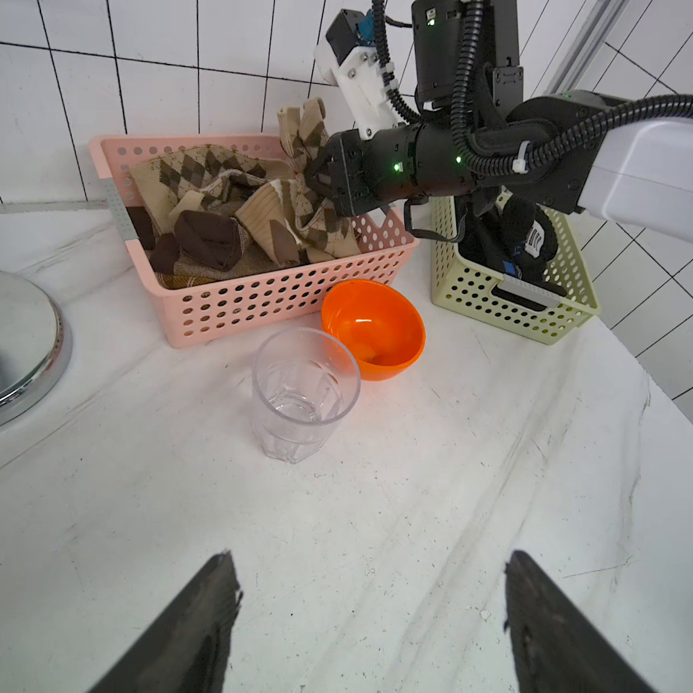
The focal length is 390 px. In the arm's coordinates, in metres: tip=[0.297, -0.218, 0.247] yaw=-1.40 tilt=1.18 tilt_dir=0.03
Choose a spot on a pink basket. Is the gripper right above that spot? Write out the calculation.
Pink basket: at (263, 300)
Going straight down, the gripper lands at: (247, 645)
Offset right in the picture ≈ -0.032 m (measured parallel to the ground, though from here the point appears right of the landing spot)
Offset up in the picture ≈ 0.254 m
Picture right, in the arm's axes = (cos(yaw), sin(yaw)) = (cos(-1.40), sin(-1.40)) = (0.170, -0.985)
Picture up, in the arm's axes = (-sin(yaw), cos(yaw)) = (0.985, 0.170)
Move = offset right × picture right + offset up × picture up = -0.032 × (0.170, -0.985) + 0.254 × (0.985, 0.170) = (0.245, 0.075) m
Target = tip + move = (0.297, -0.218) + (0.245, 0.075) = (0.542, -0.143) m
Distance to move = √(0.245² + 0.075²) = 0.256 m
Lined up (within 0.02 m)? 0.256 ≥ 0.02, so no
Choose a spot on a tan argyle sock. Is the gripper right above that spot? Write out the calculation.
Tan argyle sock: at (302, 127)
Going straight down, the gripper lands at: (247, 645)
Offset right in the picture ≈ -0.027 m (measured parallel to the ground, though from here the point appears right of the landing spot)
Offset up in the picture ≈ 0.390 m
Picture right, in the arm's axes = (cos(yaw), sin(yaw)) = (cos(-1.40), sin(-1.40)) = (0.170, -0.985)
Picture up, in the arm's axes = (-sin(yaw), cos(yaw)) = (0.985, 0.170)
Move = offset right × picture right + offset up × picture up = -0.027 × (0.170, -0.985) + 0.390 × (0.985, 0.170) = (0.380, 0.093) m
Target = tip + move = (0.297, -0.218) + (0.380, 0.093) = (0.677, -0.125) m
Distance to move = √(0.380² + 0.093²) = 0.391 m
Lined up (within 0.02 m)? 0.391 ≥ 0.02, so no
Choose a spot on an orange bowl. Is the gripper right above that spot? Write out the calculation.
Orange bowl: at (373, 333)
Going straight down, the gripper lands at: (247, 645)
Offset right in the picture ≈ 0.093 m
Offset up in the picture ≈ 0.266 m
Picture right, in the arm's axes = (cos(yaw), sin(yaw)) = (cos(-1.40), sin(-1.40)) = (0.170, -0.985)
Picture up, in the arm's axes = (-sin(yaw), cos(yaw)) = (0.985, 0.170)
Move = offset right × picture right + offset up × picture up = 0.093 × (0.170, -0.985) + 0.266 × (0.985, 0.170) = (0.278, -0.046) m
Target = tip + move = (0.297, -0.218) + (0.278, -0.046) = (0.575, -0.264) m
Distance to move = √(0.278² + (-0.046)²) = 0.282 m
Lined up (within 0.02 m)? 0.282 ≥ 0.02, so no
